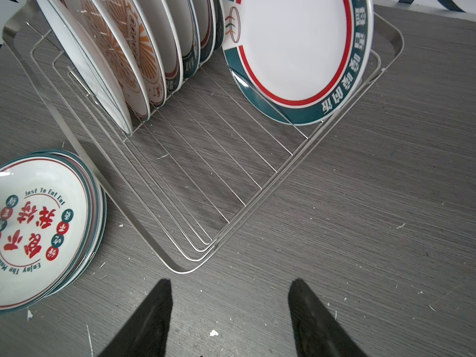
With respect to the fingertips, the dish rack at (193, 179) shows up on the left side of the frame.
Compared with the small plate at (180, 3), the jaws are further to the right in the image.
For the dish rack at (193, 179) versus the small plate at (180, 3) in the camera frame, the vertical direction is down.
